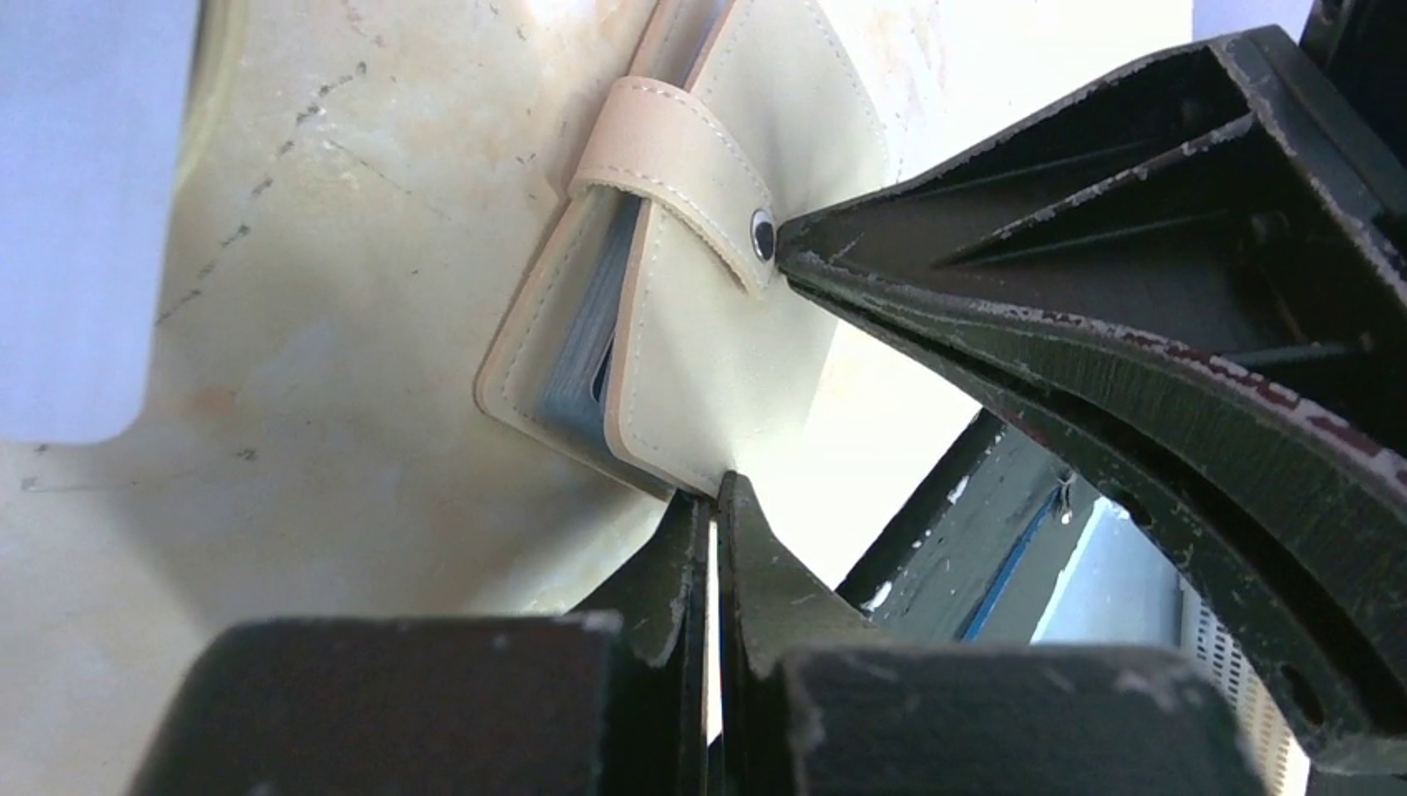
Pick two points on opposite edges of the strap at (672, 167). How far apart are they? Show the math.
True size: about 3.9 cm
Endpoints: (597, 125), (772, 223)
Size in pixels = sqrt((772 - 597)^2 + (223 - 125)^2) = 201 px
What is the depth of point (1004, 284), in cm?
11.8
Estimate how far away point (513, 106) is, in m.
0.121
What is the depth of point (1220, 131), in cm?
10.5
